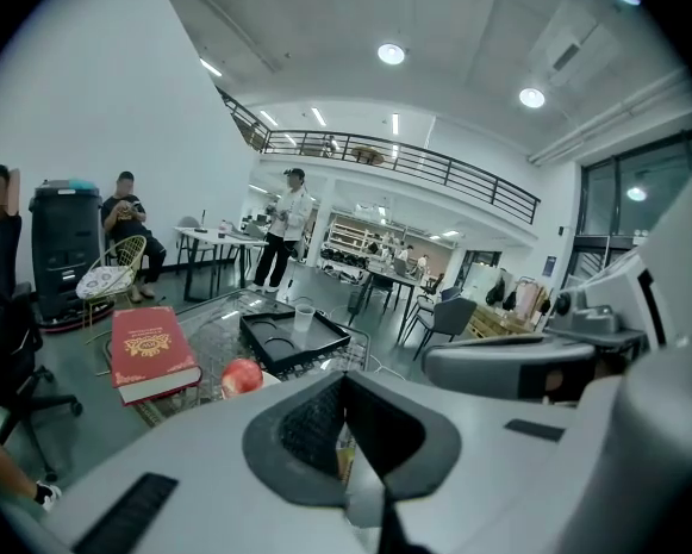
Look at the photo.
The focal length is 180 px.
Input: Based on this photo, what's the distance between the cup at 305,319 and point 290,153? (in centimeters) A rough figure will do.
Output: 607 cm
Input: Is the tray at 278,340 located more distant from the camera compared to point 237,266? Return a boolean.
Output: false
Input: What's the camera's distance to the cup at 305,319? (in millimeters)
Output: 569 mm
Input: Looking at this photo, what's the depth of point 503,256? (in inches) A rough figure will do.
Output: 187 in
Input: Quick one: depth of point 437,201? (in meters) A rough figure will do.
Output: 3.78 m
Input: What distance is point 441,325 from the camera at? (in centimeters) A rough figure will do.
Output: 159 cm
